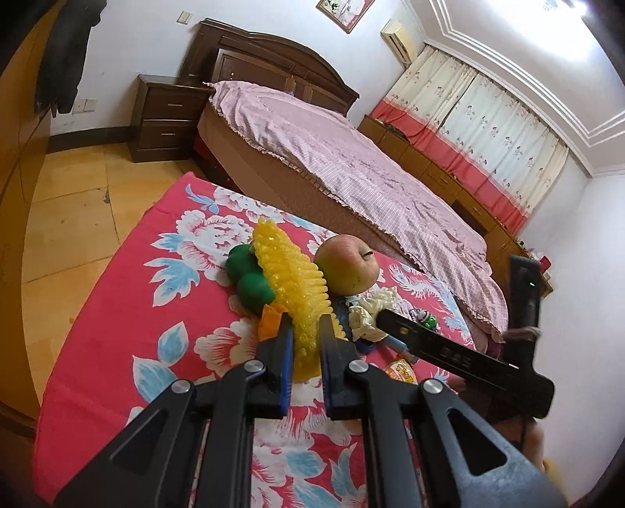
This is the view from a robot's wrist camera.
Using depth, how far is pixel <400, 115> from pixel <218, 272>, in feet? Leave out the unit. 11.4
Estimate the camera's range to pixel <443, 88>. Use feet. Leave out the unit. 7.6
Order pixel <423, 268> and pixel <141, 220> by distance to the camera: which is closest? pixel <141, 220>
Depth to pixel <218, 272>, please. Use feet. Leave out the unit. 0.7
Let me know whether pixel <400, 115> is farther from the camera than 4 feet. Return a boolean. true
